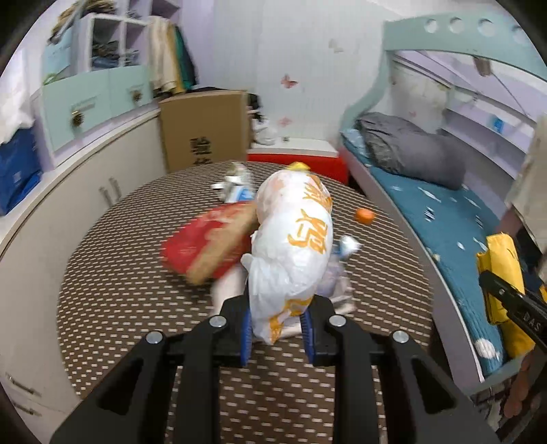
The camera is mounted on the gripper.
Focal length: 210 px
What's the z-distance of the red packet at (208,242) from the camera? [mm] 186 mm
What's the z-distance of the white bag at (294,249) from the camera? [mm] 85 mm
What's the z-distance of the spot at pixel (362,85) from the camera? [mm] 1349 mm
What's the z-distance of the spot at pixel (117,164) from the camera? [mm] 612 mm
What's the z-distance of the spot at pixel (414,169) from the camera? [mm] 1133 mm
